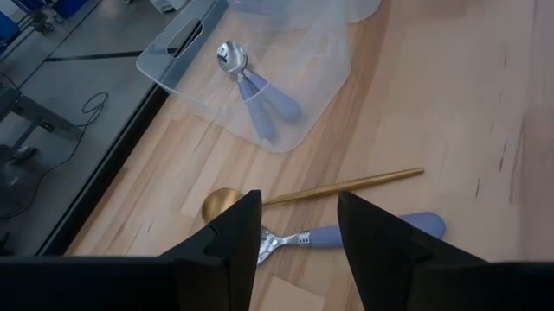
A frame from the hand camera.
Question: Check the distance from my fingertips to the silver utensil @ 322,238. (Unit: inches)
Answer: My estimate: 3.8 in.

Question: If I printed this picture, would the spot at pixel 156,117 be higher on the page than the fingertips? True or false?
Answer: True.

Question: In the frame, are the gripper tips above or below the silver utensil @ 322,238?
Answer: In the frame, the gripper tips are above the silver utensil @ 322,238.

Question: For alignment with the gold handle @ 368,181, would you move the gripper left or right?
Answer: From what I can see, right.

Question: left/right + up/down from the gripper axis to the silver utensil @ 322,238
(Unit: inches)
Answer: The gripper should go 0.8 in right and 2.6 in down.

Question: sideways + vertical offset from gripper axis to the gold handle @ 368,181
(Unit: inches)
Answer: In the gripper frame, pointing the fingers straight at the gold handle @ 368,181 calls for a shift of 2.2 in right and 1.3 in down.

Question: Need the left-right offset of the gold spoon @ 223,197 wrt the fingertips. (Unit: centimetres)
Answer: 5.8 cm left.

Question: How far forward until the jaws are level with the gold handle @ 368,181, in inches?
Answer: Around 3.8 in forward.

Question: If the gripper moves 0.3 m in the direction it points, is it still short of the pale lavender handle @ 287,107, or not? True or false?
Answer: false

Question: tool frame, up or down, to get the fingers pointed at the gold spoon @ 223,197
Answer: To aim directly at the gold spoon @ 223,197, the end effector must shift, in its own frame, down.

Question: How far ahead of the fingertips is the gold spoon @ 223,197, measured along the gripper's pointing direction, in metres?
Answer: Around 0.117 m to go.

